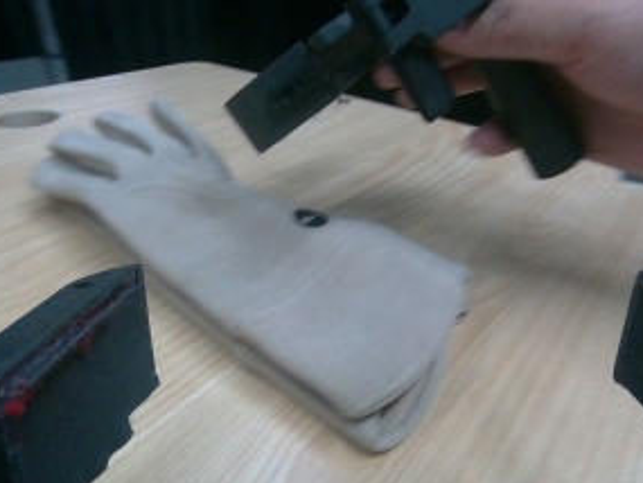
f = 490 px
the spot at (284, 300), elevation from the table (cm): 1.8
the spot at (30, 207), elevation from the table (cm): 0.0
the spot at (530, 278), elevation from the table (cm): 0.0
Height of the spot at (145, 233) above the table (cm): 2.0
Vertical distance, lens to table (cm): 13.3
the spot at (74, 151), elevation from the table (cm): 3.6
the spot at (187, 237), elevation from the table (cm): 2.2
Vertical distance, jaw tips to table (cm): 6.4
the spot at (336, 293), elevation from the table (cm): 2.1
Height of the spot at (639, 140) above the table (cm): 7.3
